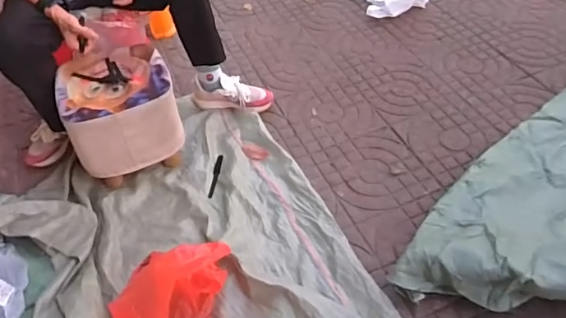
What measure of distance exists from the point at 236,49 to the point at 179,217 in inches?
24.84

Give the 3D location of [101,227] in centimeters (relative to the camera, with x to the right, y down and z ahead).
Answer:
(-40.7, 15.1, 111.4)

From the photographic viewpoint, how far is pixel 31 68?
3.362 feet

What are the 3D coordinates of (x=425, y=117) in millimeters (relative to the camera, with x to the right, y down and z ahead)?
(382, -114, 1329)

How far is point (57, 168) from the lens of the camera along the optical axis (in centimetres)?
123.7

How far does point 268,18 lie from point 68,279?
3.425 feet

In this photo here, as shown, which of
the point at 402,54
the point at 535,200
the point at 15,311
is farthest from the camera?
the point at 402,54

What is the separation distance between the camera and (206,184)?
1203 mm

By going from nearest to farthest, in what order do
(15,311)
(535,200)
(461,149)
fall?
(15,311), (535,200), (461,149)

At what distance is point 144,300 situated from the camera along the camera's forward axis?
2.957 ft

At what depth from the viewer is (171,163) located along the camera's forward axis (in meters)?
1.25

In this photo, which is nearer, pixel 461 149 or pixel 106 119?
pixel 106 119

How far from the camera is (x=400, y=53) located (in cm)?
149.9

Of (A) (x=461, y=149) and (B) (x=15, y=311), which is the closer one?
(B) (x=15, y=311)

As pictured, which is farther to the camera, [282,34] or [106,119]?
[282,34]

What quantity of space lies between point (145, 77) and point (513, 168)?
0.87 m

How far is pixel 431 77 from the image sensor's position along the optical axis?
1.42 meters

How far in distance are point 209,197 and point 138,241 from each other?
18.5cm

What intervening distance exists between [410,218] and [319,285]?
0.872 ft

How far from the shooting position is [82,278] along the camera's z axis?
1.01m

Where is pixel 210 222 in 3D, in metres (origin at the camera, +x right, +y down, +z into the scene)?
(-0.162, 0.140, 1.114)

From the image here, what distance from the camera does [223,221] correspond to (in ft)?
3.65

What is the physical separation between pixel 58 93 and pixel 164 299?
53.2 centimetres
